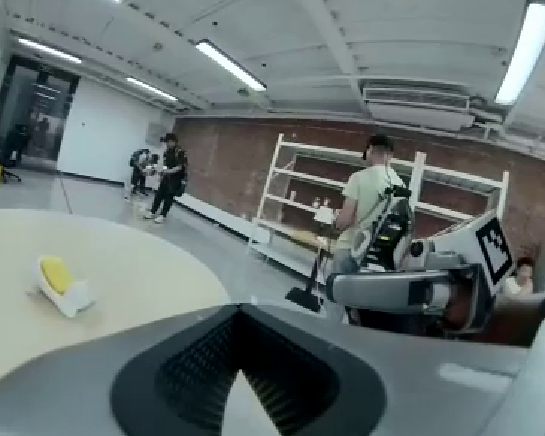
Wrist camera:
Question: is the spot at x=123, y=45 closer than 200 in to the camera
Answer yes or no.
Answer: Yes.

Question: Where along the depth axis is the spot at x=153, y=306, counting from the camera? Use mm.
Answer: The camera is 513 mm from the spot at x=153, y=306.

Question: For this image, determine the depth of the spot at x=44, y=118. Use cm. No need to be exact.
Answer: Maybe 350 cm.

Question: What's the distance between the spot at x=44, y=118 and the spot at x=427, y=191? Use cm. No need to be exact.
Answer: That's roughly 810 cm.

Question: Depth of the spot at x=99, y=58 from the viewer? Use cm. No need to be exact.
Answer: Around 301 cm.

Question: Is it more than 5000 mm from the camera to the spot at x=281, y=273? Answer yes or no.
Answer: No.

